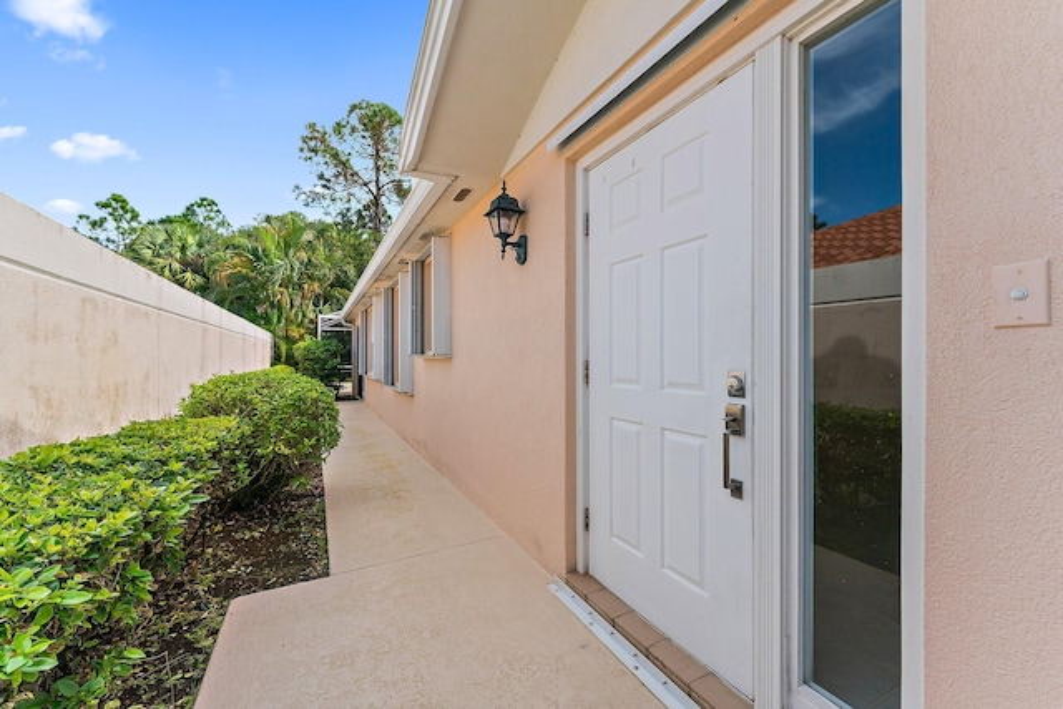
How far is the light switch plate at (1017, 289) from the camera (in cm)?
96.8
